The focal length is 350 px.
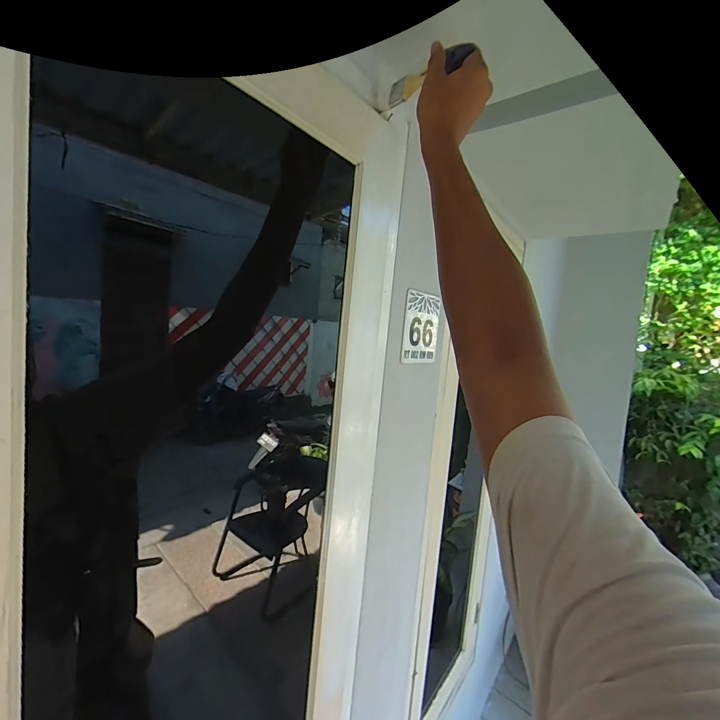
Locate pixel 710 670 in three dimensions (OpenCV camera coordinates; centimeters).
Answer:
(14.6, 12.9, 14.3)

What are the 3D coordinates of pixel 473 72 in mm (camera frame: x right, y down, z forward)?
(133, -337, 405)

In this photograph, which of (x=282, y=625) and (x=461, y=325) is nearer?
(x=461, y=325)

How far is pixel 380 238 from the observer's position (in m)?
0.571

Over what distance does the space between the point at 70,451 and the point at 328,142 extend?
25.74 inches

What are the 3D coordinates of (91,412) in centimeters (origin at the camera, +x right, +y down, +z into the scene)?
(-49.0, 9.6, 63.1)

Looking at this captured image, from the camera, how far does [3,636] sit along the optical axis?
0.904 feet

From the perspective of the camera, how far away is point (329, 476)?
0.560 metres

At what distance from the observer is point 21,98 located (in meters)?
0.250

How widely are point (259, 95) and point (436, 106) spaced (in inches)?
8.08

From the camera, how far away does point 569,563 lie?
19.7 cm

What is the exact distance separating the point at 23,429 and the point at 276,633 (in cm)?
235.9

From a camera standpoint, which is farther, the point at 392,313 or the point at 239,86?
the point at 392,313

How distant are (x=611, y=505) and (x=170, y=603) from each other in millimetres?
2721

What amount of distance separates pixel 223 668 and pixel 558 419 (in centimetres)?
241.3

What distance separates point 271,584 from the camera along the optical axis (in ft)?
7.178

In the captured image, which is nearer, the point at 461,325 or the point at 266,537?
the point at 461,325

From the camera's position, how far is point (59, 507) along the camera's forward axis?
1.849ft

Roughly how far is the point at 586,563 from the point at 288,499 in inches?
98.16

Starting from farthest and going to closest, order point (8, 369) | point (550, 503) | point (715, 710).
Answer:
1. point (8, 369)
2. point (550, 503)
3. point (715, 710)

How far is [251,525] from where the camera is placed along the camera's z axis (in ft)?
7.590

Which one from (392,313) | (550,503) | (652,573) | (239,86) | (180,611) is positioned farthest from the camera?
(180,611)

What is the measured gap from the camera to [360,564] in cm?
67.1
